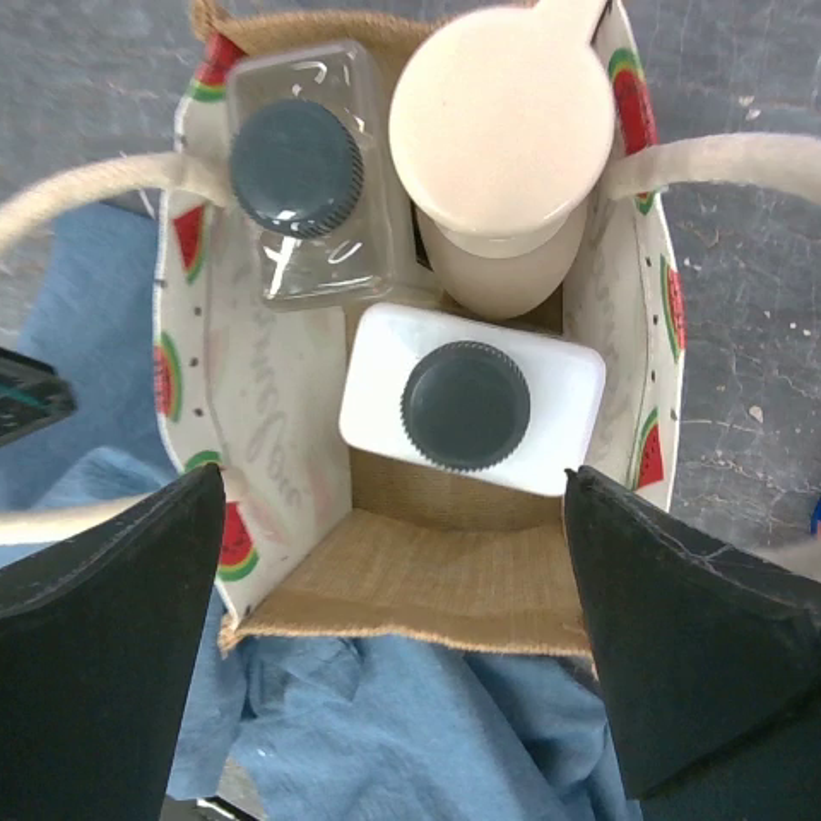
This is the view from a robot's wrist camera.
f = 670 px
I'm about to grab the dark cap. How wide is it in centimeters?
about 3.4 centimeters
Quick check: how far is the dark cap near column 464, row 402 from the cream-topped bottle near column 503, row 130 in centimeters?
about 6.8 centimeters
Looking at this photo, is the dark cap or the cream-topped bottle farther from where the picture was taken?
the dark cap
